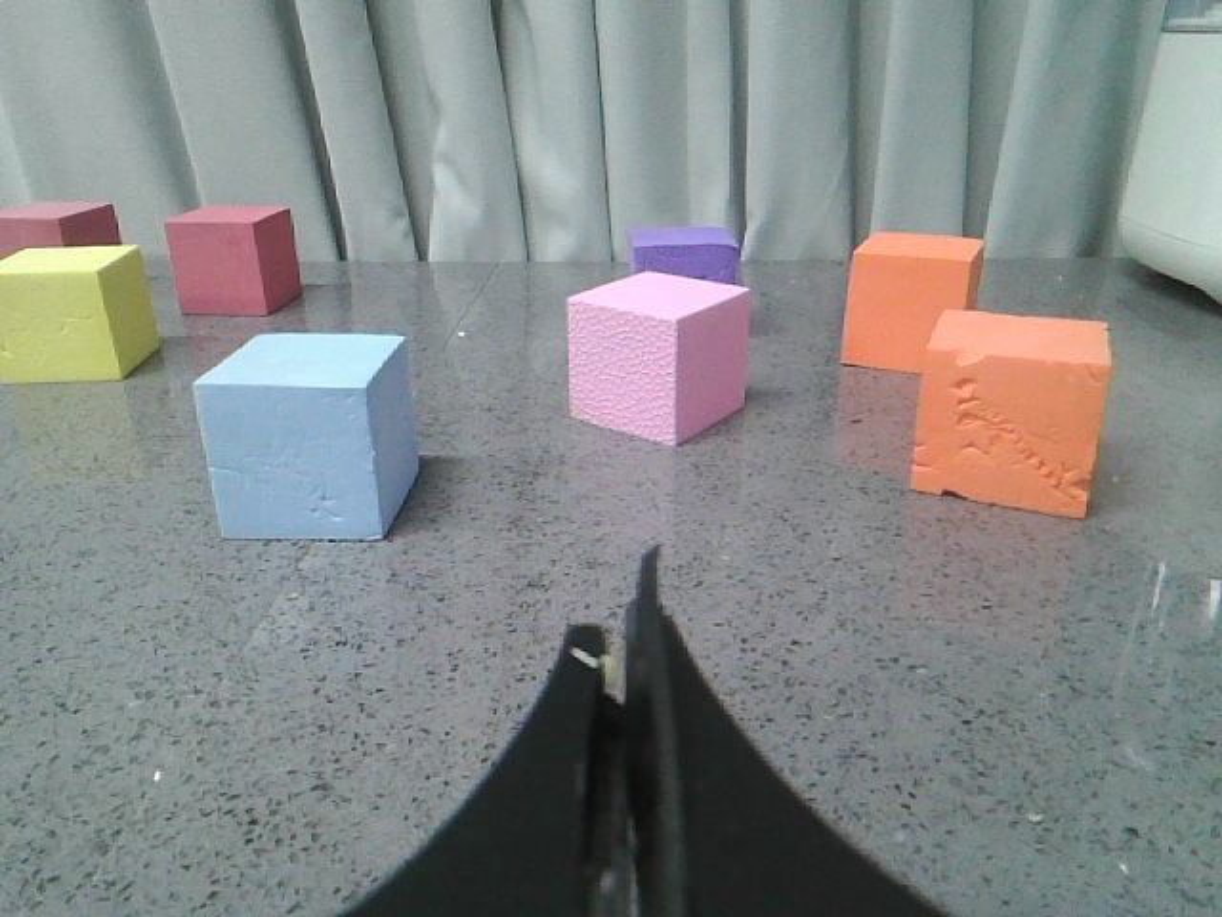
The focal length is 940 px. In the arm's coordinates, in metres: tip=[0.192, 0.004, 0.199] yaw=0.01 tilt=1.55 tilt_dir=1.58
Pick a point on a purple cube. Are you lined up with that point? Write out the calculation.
Purple cube: at (701, 253)
Spot straight below the gripper: below the picture
Gap right in the picture ≈ 0.045 m
Gap up in the picture ≈ 0.438 m
Picture right, in the arm's axes = (cos(yaw), sin(yaw)) = (cos(0.01), sin(0.01)) = (1.000, 0.010)
Picture up, in the arm's axes = (-sin(yaw), cos(yaw)) = (-0.010, 1.000)
Move = gap right × picture right + gap up × picture up = 0.045 × (1.000, 0.010) + 0.438 × (-0.010, 1.000) = (0.041, 0.438) m
Goal = tip + move = (0.192, 0.004) + (0.041, 0.438) = (0.233, 0.442) m
Distance to move = √(0.041² + 0.438²) = 0.440 m
Lined up (within 0.02 m)? 0.440 ≥ 0.02, so no
